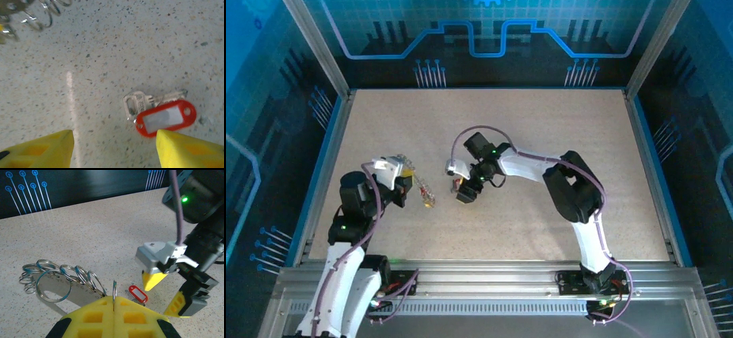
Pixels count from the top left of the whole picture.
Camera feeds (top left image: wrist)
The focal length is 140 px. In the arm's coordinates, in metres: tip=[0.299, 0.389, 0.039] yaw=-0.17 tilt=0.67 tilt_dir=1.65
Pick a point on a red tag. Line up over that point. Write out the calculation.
Red tag: pixel (164, 118)
Spot straight below the gripper: (120, 130)
Gap right in the image ~ 0.037 m
Gap up in the image ~ 0.010 m
Image right, in the arm's axes = (cos(yaw), sin(yaw)) = (cos(-0.17), sin(-0.17)) = (0.986, -0.169)
Image up, in the arm's axes = (-sin(yaw), cos(yaw)) = (0.169, 0.986)
Move = gap right * image right + gap up * image up = 0.037 * (0.986, -0.169) + 0.010 * (0.169, 0.986) = (0.038, 0.004) m
New position = tip + move = (0.299, 0.389) + (0.038, 0.004) = (0.337, 0.393) m
Distance to move = sqrt(0.038**2 + 0.004**2) = 0.038 m
Lined up before the move (within 0.02 m)? 0.038 >= 0.02, so no
